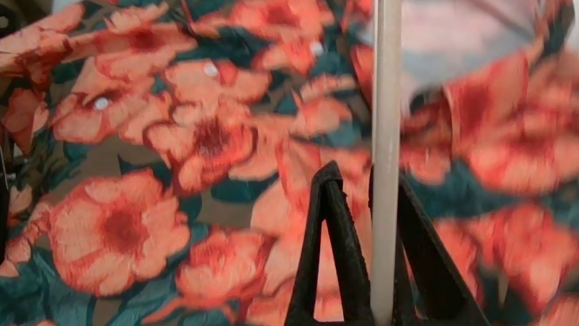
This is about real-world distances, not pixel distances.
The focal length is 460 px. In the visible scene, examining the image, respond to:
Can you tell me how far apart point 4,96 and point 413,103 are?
1.467ft

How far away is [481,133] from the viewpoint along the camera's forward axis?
0.33 metres

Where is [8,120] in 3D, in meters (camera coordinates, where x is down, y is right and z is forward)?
(-0.046, -0.312, 0.538)

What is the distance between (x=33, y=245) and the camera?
33.9 centimetres

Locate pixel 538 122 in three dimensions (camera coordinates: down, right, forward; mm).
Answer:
(-30, 182, 324)

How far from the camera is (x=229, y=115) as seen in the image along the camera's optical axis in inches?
16.54

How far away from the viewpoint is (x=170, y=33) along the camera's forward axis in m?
0.48

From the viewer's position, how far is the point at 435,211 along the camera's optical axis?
1.011 ft

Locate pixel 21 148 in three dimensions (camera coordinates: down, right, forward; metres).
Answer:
(-0.016, -0.306, 0.549)

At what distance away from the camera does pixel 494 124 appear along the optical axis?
1.097ft

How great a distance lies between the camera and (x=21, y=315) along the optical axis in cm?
31.7

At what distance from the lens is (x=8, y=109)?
1.755 ft

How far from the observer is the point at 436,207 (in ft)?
1.02
